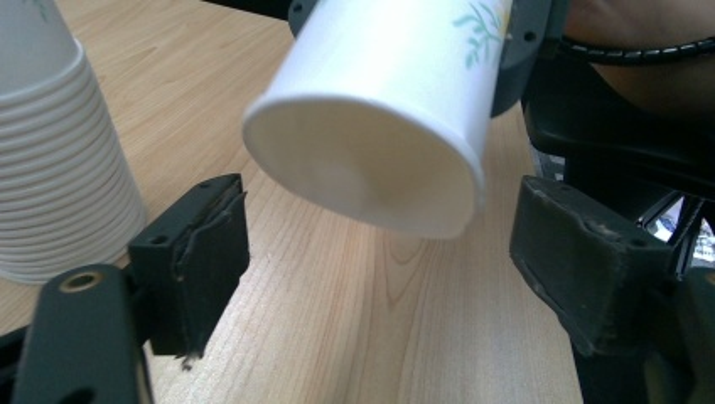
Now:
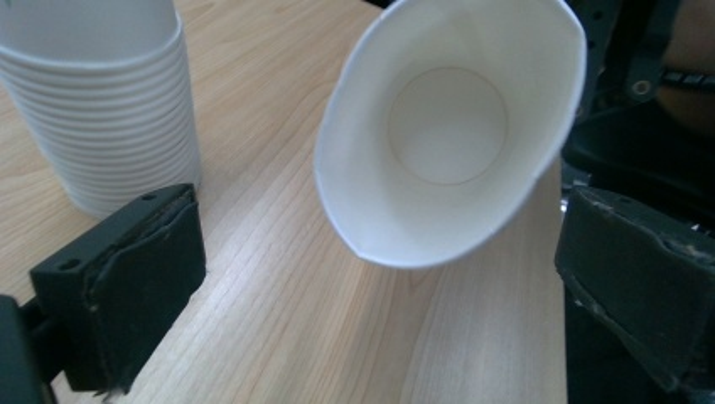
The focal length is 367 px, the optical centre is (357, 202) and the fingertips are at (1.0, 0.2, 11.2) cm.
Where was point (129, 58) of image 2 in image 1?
[18, 88]
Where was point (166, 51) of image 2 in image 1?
[65, 79]
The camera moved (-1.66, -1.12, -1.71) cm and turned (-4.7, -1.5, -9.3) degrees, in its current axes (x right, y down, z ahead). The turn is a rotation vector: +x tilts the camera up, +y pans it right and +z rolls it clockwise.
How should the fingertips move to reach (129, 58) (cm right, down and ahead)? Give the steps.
Match in image 1: (18, 88)
Lens distortion: small
With the camera's turn undone = (18, 88) rotated by (4.7, 1.5, 9.3) degrees = (49, 3)
Disparity in x = 49 - 129 = -80 px
Pixels from centre = 49 - 357 = -308 px
Depth = (focal length × move right - pixels from centre × move ahead) / disparity = (367 × (-1.66) - (-308) × (-1.71)) / (-80) = (-609.22 - 526.68) / (-80) = -1135.9 / (-80) = 14.2 cm
Right of the camera ≈ -8.9 cm
Down from the camera ≈ -5.7 cm
Offset = (right, down, depth) - fingertips = (-8.9, -5.7, 14.2) - (1.0, 0.2, 11.2) = (-9.9, -5.9, 3.0) cm
Is that point where the fingertips would close? no
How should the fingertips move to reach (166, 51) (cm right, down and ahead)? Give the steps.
Match in image 1: (65, 79)
Lens distortion: small
With the camera's turn undone = (65, 79) rotated by (4.7, 1.5, 9.3) degrees = (96, 1)
Disparity in x = 96 - 166 = -70 px
Pixels from centre = 96 - 357 = -261 px
Depth = (focal length × move right - pixels from centre × move ahead) / disparity = (367 × (-1.66) - (-261) × (-1.71)) / (-70) = (-609.22 - 446.31) / (-70) = -1055.53 / (-70) = 15.1 cm
Right of the camera ≈ -8.0 cm
Down from the camera ≈ -6.3 cm
Offset = (right, down, depth) - fingertips = (-8.0, -6.3, 15.1) - (1.0, 0.2, 11.2) = (-9.0, -6.5, 3.9) cm
Is that point where the fingertips would close? no
